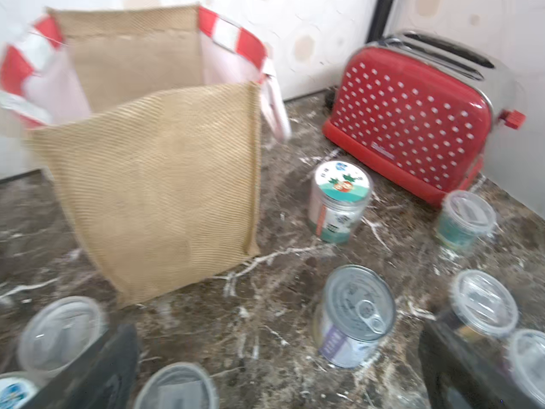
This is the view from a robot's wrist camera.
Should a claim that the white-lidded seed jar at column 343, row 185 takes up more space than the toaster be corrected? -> yes
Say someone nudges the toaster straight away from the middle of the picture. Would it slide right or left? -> right
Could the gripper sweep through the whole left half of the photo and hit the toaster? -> no
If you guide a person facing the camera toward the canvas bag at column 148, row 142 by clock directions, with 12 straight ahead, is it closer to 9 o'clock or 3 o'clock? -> 3 o'clock
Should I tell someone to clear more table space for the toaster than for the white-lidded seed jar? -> yes
